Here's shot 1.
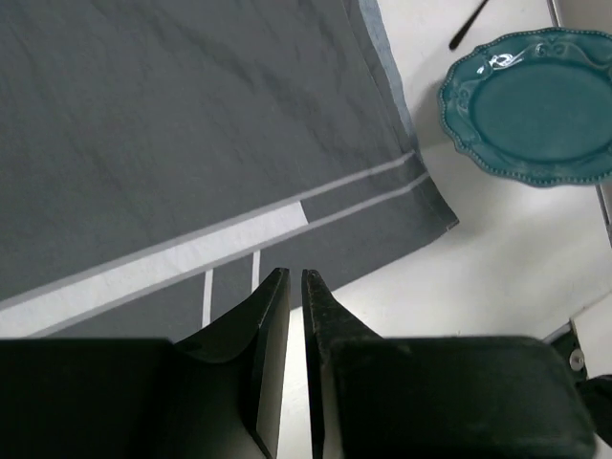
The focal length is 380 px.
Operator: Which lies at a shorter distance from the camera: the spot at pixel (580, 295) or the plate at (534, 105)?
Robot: plate at (534, 105)
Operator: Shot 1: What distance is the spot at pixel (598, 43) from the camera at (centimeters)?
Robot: 36.3
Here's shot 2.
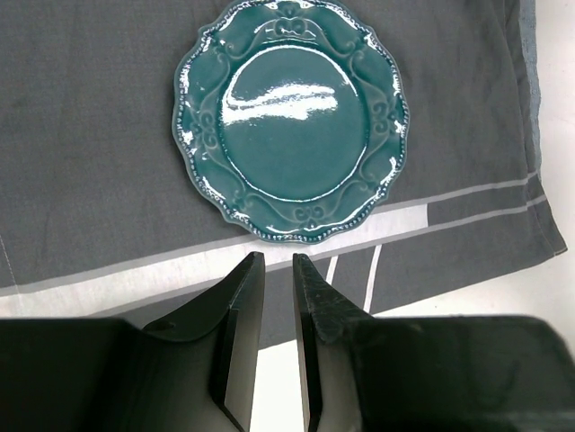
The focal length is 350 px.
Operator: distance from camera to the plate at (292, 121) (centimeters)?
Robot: 30.5
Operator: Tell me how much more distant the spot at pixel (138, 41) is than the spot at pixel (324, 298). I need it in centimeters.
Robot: 17.0
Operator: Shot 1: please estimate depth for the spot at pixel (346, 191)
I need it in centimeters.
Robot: 39.5
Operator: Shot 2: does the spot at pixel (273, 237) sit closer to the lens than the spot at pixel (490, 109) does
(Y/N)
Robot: Y
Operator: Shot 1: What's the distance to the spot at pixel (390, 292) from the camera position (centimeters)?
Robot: 42.0
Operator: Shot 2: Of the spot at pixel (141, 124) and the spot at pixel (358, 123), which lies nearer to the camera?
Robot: spot at pixel (141, 124)
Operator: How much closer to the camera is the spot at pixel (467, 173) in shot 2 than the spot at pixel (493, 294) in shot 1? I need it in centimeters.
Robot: 10.9
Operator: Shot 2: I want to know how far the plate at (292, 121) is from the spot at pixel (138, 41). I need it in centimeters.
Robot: 13.3
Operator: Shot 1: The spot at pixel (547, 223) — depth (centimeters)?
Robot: 51.2
